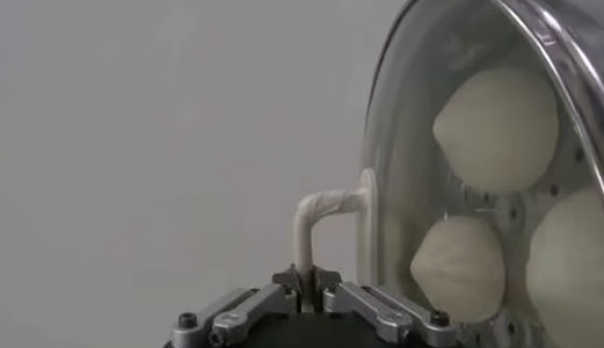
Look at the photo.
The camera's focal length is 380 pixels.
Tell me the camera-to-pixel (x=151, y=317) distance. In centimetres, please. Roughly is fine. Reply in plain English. The camera is 52 centimeters from pixel (x=151, y=317).
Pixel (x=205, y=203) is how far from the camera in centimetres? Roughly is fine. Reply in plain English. The depth is 55 centimeters.
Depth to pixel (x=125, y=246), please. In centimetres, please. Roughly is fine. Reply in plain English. Pixel (x=125, y=246) sits about 53 centimeters away.
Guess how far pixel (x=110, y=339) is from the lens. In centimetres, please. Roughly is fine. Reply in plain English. Its depth is about 51 centimeters.
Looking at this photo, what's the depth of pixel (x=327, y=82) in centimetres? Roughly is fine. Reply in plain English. It's 59 centimeters away.
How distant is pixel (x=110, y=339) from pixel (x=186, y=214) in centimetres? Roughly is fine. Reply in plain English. It's about 20 centimeters.
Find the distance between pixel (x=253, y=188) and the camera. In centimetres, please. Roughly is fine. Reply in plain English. Close to 56 centimeters.
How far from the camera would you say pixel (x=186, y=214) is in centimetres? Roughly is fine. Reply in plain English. It's roughly 55 centimeters from the lens.
